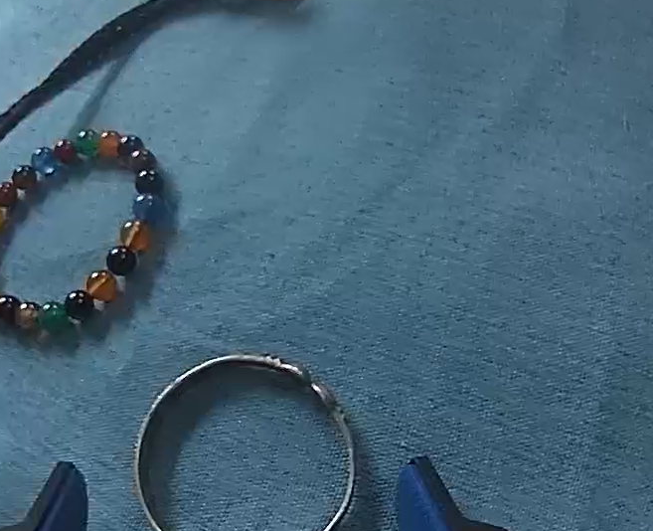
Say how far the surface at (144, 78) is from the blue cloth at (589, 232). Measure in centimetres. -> 13.9cm
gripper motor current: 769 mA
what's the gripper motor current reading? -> 769 mA
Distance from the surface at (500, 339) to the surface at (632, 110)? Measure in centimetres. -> 8.0cm
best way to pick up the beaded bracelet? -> Grip gently, don't stretch it.
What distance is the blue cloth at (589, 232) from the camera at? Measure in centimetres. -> 13.8cm
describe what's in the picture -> A multicoloured beaded bracelet, a thin metal bangle and a dark cord lie on blue fabric, with two blue gripper tips at the bottom edge.
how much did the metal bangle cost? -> I can't tell its price from the photo.
